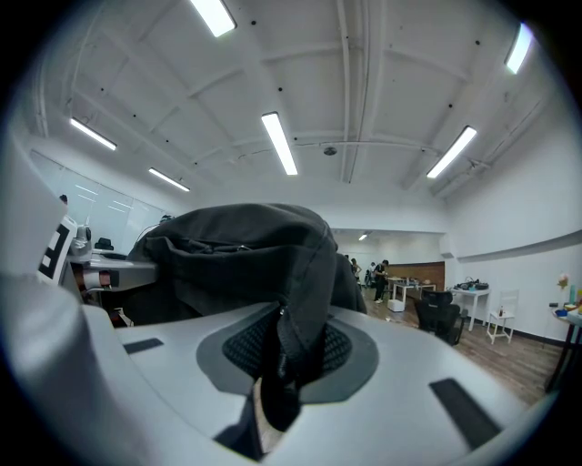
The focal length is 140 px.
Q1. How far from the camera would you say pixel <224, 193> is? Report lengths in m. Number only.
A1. 4.21

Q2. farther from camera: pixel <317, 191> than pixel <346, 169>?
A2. yes

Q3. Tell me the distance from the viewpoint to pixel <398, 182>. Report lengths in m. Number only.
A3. 3.00

